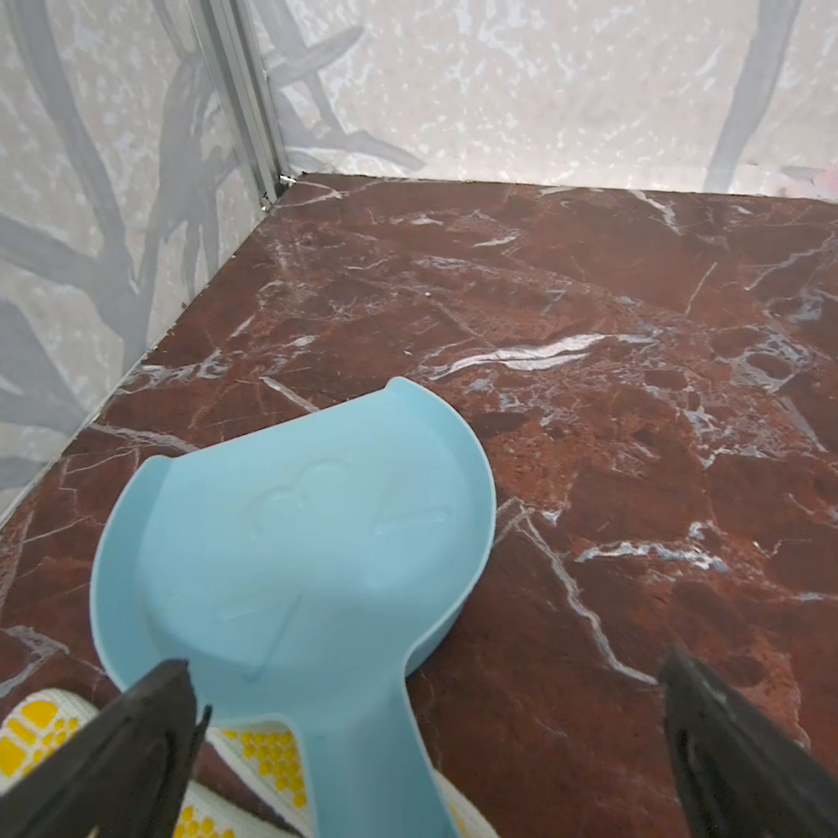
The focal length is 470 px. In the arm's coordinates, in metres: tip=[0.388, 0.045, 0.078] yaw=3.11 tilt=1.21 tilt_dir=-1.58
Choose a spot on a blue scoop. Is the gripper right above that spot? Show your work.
Blue scoop: at (296, 537)
Going straight down, the gripper lands at: (440, 752)
Gap right in the image ~ -0.057 m
Gap up in the image ~ 0.067 m
Image right, in the arm's axes = (cos(yaw), sin(yaw)) = (cos(3.11), sin(3.11)) = (-1.000, 0.032)
Image up, in the arm's axes = (-sin(yaw), cos(yaw)) = (-0.032, -1.000)
Move = gap right * image right + gap up * image up = -0.057 * (-1.000, 0.032) + 0.067 * (-0.032, -1.000) = (0.055, -0.069) m
Target = tip + move = (0.388, 0.045) + (0.055, -0.069) = (0.443, -0.024) m
Distance to move = sqrt(0.055**2 + (-0.069)**2) = 0.088 m
Lined up (within 0.02 m)? 0.088 >= 0.02, so no
